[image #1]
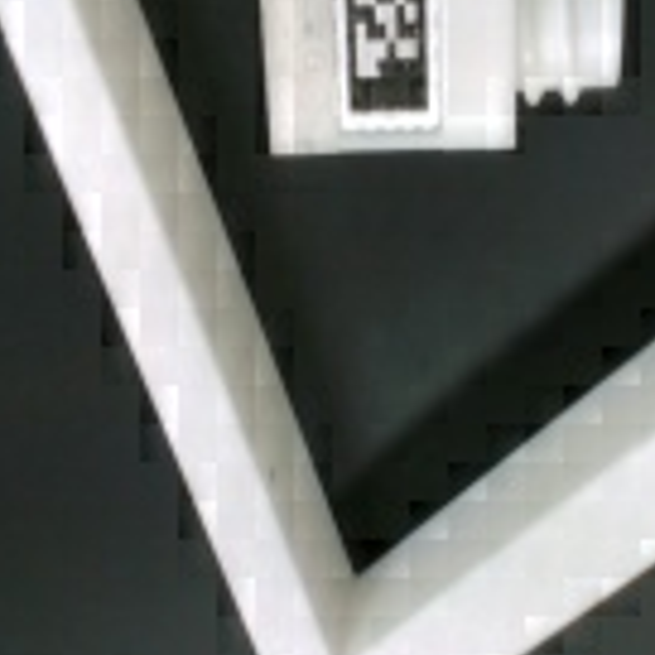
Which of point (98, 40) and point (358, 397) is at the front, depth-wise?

Point (98, 40)

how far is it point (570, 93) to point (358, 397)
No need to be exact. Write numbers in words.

Nine centimetres

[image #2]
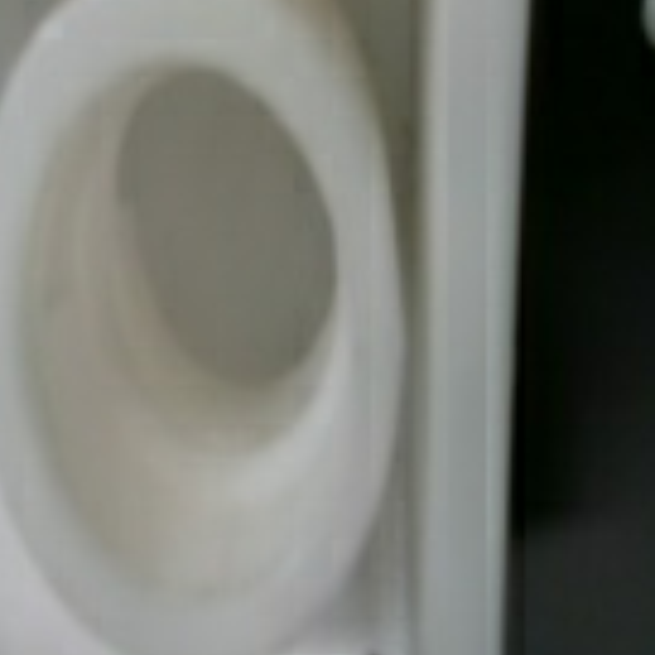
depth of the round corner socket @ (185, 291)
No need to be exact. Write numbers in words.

Eight centimetres

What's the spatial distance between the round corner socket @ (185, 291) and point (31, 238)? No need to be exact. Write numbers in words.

Two centimetres

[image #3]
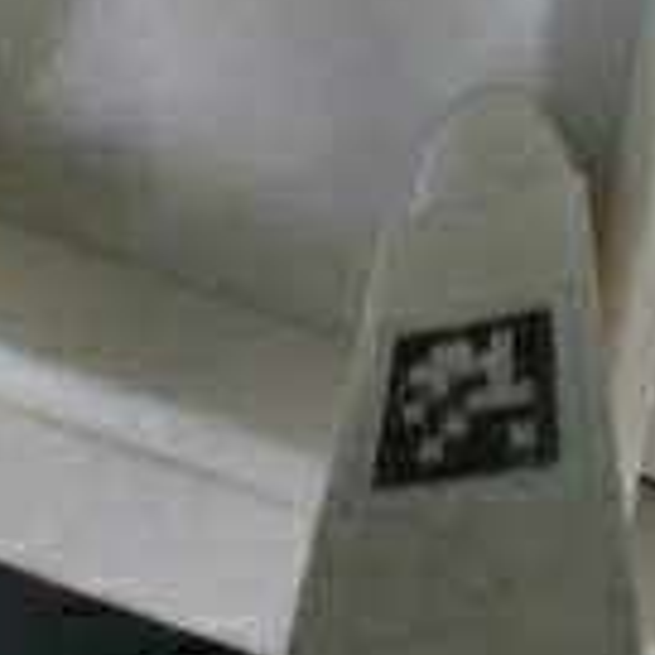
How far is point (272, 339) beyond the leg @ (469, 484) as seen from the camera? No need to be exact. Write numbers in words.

Eight centimetres

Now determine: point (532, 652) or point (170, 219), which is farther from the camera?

Point (170, 219)

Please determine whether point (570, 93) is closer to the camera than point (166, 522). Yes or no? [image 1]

Yes

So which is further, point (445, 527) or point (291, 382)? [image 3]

Point (291, 382)

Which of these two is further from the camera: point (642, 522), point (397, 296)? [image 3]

Point (642, 522)

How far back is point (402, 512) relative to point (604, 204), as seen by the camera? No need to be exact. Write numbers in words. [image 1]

Three centimetres

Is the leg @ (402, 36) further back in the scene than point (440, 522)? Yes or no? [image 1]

No

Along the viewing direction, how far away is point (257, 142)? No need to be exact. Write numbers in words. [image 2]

Eight centimetres

